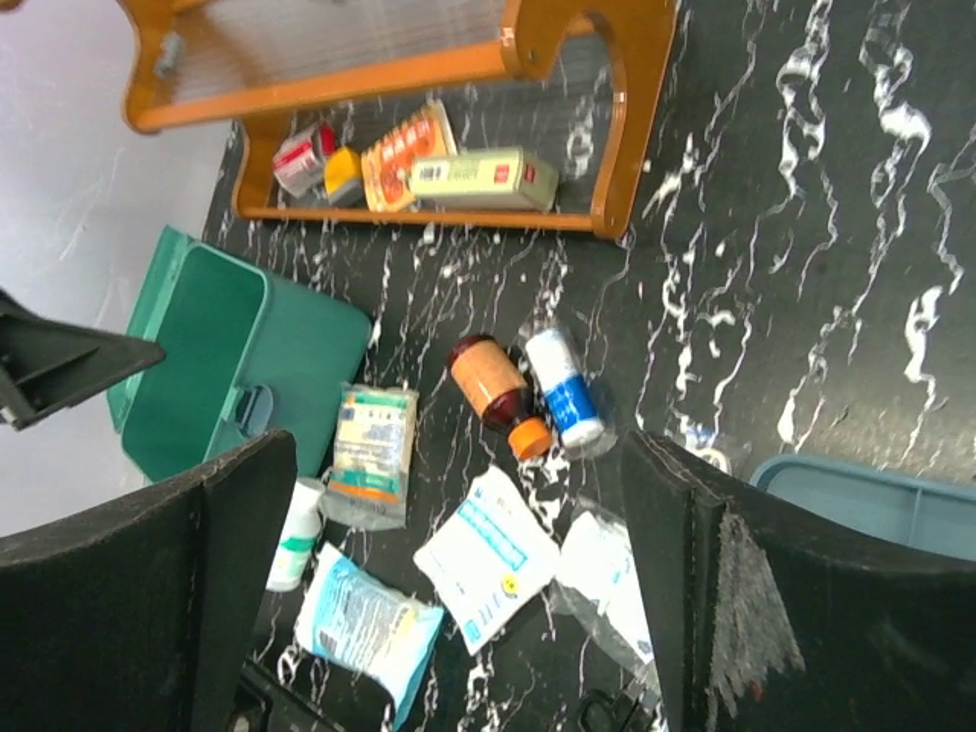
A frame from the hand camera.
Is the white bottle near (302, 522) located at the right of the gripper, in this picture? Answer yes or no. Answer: No.
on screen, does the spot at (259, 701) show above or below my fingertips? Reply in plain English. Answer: The spot at (259, 701) appears below the fingertips in the photo.
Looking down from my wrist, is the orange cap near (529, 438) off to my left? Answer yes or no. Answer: No.
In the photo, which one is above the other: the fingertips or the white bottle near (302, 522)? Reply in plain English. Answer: The fingertips appear above the white bottle near (302, 522) in the photo.
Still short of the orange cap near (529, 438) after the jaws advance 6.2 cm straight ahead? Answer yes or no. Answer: Yes.
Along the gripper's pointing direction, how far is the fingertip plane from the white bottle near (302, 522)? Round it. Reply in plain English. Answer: Moving straight along its axis, the tool tip reaches the level of the white bottle near (302, 522) after 0.16 m.
